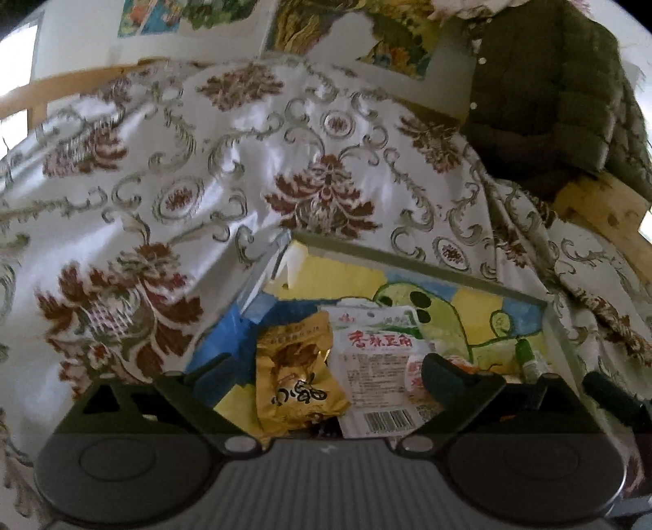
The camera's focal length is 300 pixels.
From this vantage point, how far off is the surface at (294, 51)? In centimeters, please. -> 73.8 centimeters.
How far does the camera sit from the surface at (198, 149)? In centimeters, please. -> 37.5 centimeters.
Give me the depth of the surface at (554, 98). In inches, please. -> 17.6 inches.
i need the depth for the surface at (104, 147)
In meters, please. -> 0.318 meters.
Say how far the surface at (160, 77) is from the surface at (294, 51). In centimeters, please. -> 42.2 centimeters.
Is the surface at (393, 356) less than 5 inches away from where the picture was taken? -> No.
